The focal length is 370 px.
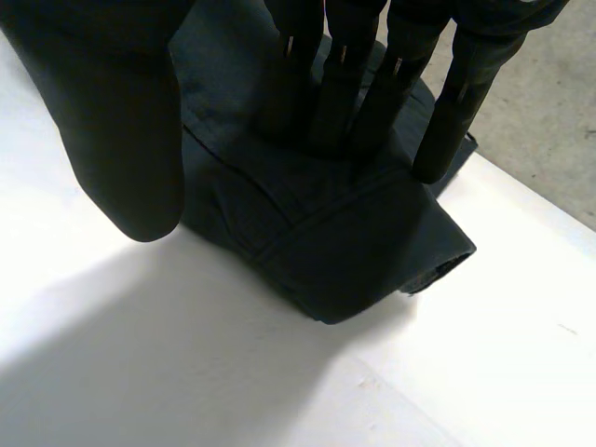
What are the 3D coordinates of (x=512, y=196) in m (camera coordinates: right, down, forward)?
(0.286, -0.032, 0.478)

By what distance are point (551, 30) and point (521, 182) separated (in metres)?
0.216

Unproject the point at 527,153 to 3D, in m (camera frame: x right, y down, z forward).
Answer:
(0.360, -0.104, 0.562)

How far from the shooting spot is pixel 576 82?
506mm

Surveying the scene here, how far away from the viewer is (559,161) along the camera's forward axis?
21.51 inches

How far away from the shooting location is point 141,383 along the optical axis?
15.4cm

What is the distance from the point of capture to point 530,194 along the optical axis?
1.775 feet

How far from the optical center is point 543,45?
51.0cm

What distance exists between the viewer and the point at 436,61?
1.901 feet

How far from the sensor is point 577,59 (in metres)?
0.497

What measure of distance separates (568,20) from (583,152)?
7.18 inches

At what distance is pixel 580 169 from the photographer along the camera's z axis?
21.13 inches

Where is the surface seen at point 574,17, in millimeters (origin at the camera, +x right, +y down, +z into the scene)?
(372, -271, 486)

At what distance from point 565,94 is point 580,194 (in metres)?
0.150

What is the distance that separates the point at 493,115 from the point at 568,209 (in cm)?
18.7

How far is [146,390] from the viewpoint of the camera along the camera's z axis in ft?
0.502
